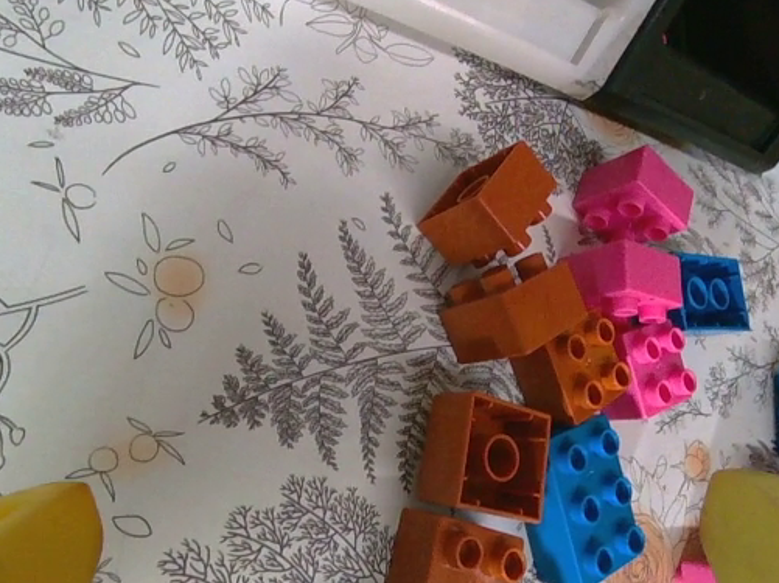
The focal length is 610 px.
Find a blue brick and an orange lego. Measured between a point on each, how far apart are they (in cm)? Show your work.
Blue brick: pixel (588, 537), depth: about 18.9 cm
Orange lego: pixel (484, 464), depth: about 16.9 cm
Gap in the image plane: about 4.6 cm
Depth gap = 18.9 - 16.9 = 2.0 cm
Straight-line distance = sqrt(gap in the image plane^2 + depth gap^2) = sqrt(4.6^2 + 2.0^2) = 5.0 cm
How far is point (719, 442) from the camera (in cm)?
26.8
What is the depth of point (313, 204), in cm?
18.3
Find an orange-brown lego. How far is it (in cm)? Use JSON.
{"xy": [456, 571], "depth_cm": 16.1}
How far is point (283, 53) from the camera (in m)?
0.188
